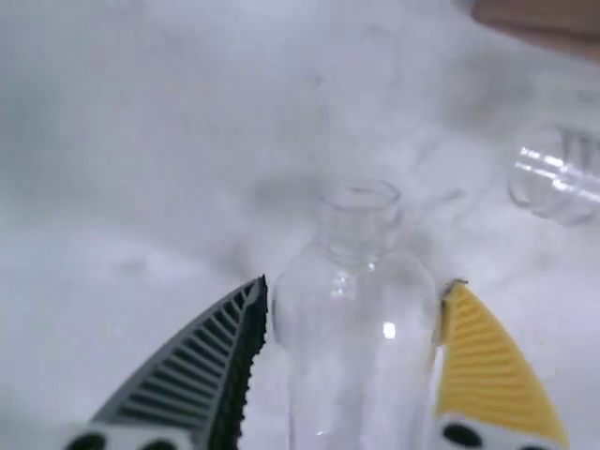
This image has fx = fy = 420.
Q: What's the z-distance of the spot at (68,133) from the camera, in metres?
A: 0.11 metres
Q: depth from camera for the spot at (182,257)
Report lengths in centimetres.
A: 13 centimetres
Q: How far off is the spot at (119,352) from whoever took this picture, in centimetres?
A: 15 centimetres
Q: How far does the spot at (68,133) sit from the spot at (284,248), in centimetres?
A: 7 centimetres
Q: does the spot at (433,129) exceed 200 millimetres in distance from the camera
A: No
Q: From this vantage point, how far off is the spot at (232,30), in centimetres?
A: 10 centimetres
